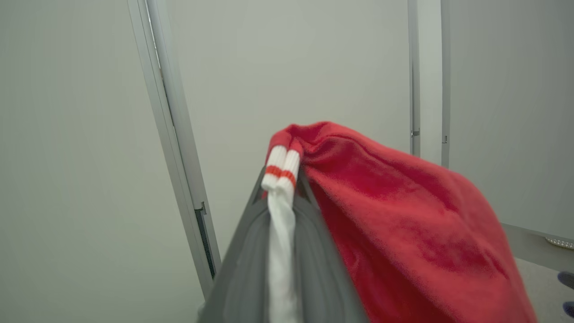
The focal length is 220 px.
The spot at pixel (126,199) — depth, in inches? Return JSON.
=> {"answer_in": 17.0}
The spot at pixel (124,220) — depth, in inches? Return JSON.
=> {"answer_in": 17.0}
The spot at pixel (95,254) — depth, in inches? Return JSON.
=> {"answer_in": 16.1}
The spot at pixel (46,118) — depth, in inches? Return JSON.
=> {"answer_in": 14.0}
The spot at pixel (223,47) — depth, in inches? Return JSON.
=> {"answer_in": 19.9}
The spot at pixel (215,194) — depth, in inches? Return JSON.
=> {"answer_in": 21.1}
